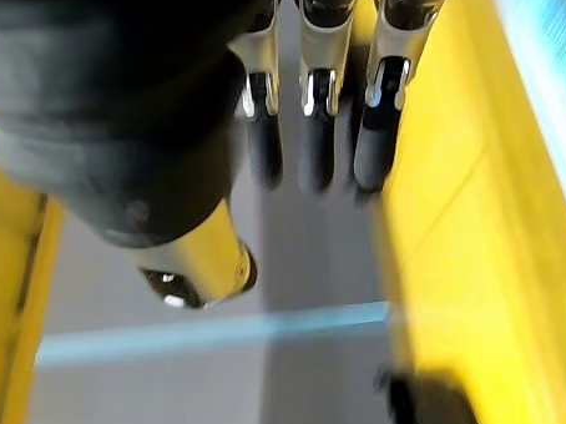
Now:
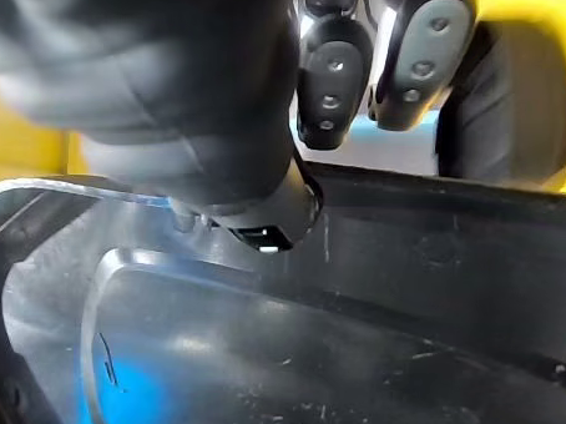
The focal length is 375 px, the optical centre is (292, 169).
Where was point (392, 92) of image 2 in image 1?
on the gripper
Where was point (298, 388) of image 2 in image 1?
out of view
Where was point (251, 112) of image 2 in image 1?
on the gripper
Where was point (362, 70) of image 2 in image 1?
on the gripper
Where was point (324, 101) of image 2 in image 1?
moved
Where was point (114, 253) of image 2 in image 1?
out of view
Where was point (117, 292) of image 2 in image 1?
out of view
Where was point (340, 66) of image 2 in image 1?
moved
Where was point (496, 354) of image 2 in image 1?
out of view
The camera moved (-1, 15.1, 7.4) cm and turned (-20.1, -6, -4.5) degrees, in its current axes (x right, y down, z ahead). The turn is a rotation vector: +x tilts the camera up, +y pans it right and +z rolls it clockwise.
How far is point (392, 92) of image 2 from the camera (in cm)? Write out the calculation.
Match in image 1: it moves with the camera, so can't triangulate
Estimated depth ~ 11.2 cm
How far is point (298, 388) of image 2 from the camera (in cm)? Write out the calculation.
Match in image 1: out of view, so can't triangulate
Estimated depth ~ 14.9 cm
